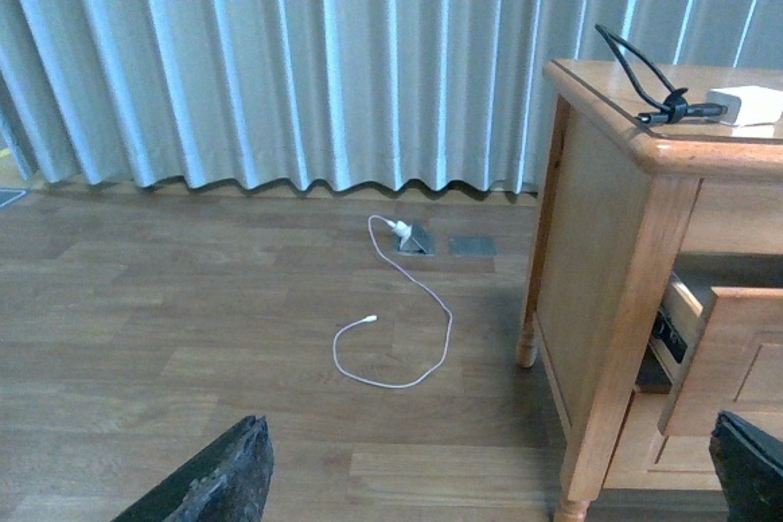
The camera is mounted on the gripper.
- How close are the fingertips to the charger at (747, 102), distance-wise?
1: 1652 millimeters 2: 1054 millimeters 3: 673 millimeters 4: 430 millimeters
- 4: 430 millimeters
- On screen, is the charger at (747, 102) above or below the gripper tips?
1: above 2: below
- 1: above
